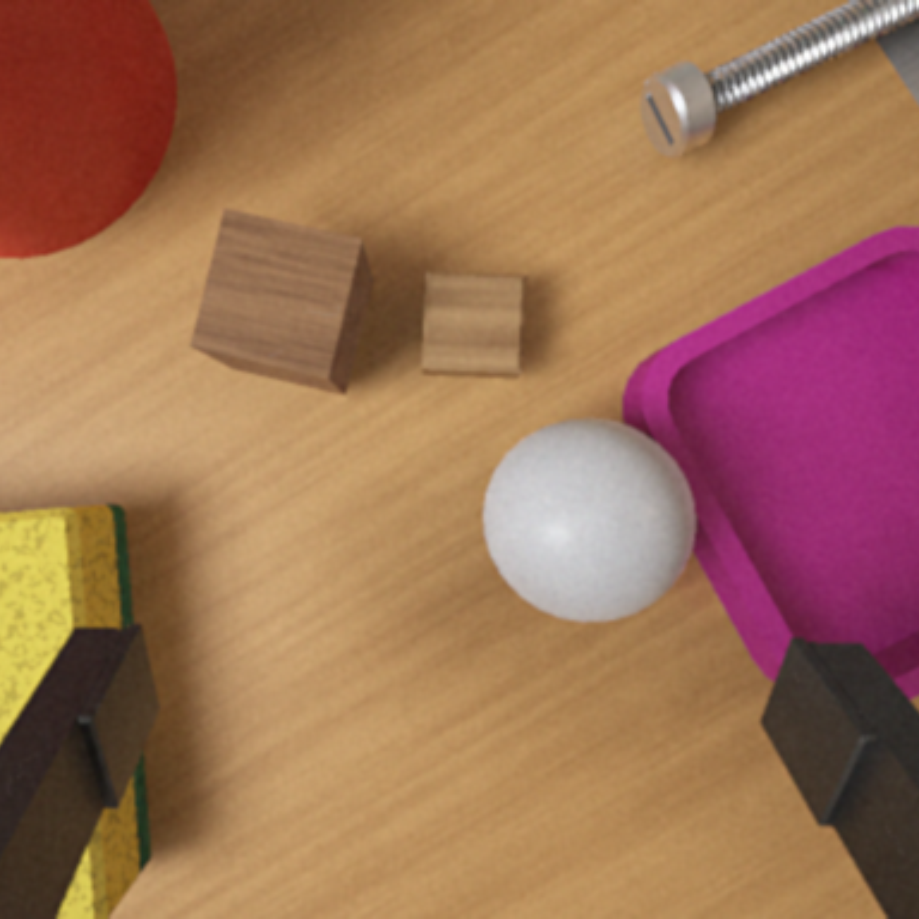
Sighting down the gripper, is the ball within 0.05 meters of that line?

yes

what in-plane offset gets the end effector aligned with the bolt seen at (695, 99) in the wrist cam view

right by 0.053 meters and up by 0.085 meters

Relative to the gripper, how far over to the left or right is the block seen at (283, 300)?

left by 0.035 meters

